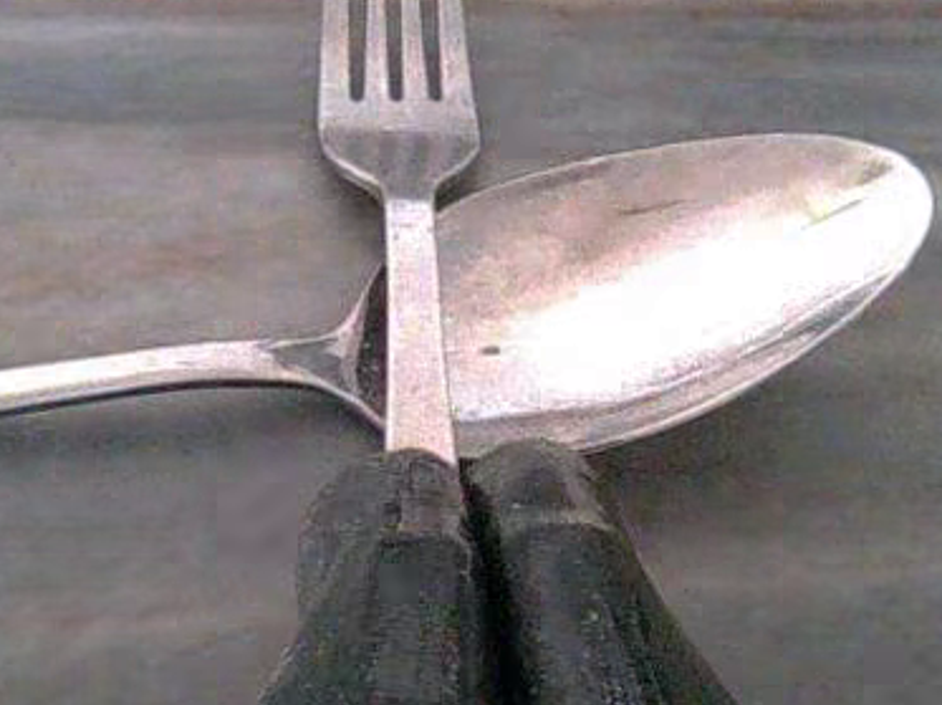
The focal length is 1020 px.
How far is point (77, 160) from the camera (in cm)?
13.6
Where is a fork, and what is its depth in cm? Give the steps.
Pixel: (397, 137)
Edge pixels: (337, 164), (465, 164)
Apparent span = 465 - 337 = 128 px
Physical span: about 2.0 cm
Distance from the camera = focal length * physical span / apparent span = 1020 * 2.0 / 128 = 15.9 cm
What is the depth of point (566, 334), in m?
0.14
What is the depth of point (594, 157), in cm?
15.8
